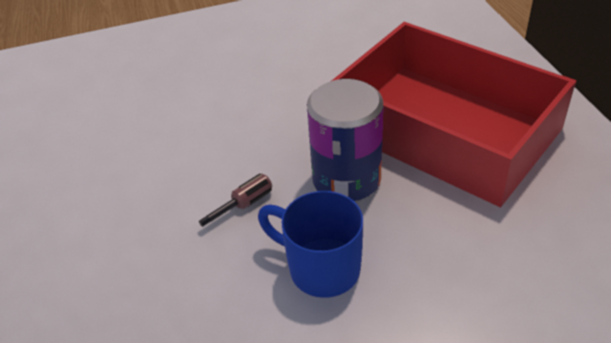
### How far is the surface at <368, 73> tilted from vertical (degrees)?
0

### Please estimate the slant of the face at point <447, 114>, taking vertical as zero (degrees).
90

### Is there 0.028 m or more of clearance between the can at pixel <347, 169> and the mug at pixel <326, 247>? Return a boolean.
True

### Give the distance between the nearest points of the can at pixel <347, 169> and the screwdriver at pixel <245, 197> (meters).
0.043

